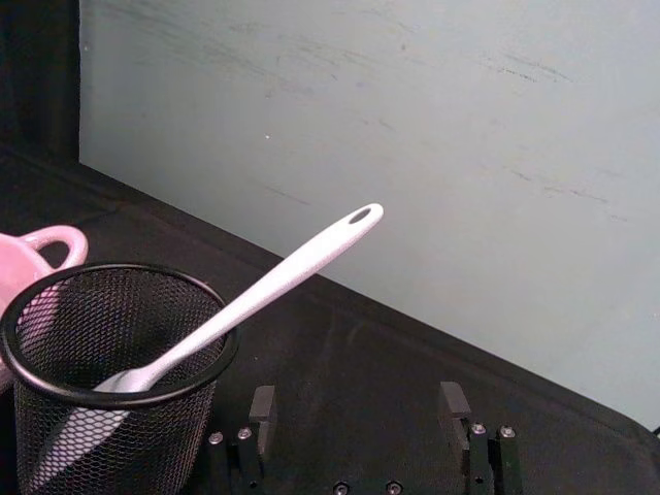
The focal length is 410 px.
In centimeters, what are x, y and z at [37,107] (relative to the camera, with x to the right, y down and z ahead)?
(-56.2, -27.1, 77.5)

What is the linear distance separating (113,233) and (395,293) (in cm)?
51.5

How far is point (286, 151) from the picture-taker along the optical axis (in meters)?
0.73

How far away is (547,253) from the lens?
2.172 feet

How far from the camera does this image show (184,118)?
2.542 ft

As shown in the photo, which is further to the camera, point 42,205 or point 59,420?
point 42,205

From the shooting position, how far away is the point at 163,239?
40.4 centimetres

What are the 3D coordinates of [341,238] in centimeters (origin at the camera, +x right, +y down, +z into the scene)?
(0.5, -0.4, 17.6)

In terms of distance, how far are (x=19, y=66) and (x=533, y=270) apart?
3.237 ft

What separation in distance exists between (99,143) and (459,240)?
29.91 inches

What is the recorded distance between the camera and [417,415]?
323 mm

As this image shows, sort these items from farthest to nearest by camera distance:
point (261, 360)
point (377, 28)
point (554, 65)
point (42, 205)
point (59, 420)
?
point (377, 28) → point (554, 65) → point (42, 205) → point (261, 360) → point (59, 420)

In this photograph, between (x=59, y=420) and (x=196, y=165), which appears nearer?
(x=59, y=420)

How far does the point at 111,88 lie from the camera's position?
2.624 ft

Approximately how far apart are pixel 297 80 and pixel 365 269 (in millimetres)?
357

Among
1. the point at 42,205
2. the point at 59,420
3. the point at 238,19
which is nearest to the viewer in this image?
the point at 59,420

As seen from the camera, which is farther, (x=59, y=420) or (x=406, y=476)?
(x=406, y=476)

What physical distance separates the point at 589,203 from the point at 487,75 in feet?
0.82

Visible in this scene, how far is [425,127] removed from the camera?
2.131ft

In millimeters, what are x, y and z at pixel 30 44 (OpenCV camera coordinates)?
(-539, -367, 726)

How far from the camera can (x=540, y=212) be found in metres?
0.64

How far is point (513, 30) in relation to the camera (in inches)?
22.42

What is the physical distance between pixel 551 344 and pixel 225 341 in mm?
695
